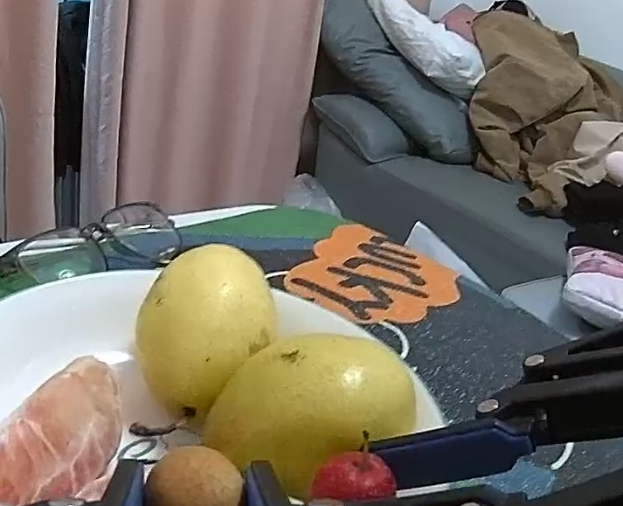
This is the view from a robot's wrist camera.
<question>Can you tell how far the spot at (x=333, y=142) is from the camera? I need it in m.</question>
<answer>approx. 2.096 m</answer>
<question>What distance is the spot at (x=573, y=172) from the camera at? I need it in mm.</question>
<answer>approx. 1801 mm</answer>
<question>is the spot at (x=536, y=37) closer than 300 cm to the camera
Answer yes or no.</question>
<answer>yes</answer>
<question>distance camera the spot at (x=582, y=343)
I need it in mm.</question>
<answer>approx. 208 mm</answer>
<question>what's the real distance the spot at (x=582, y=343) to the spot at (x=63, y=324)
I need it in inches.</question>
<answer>approx. 8.4 in</answer>
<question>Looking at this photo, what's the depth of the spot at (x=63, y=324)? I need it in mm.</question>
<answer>approx. 273 mm</answer>
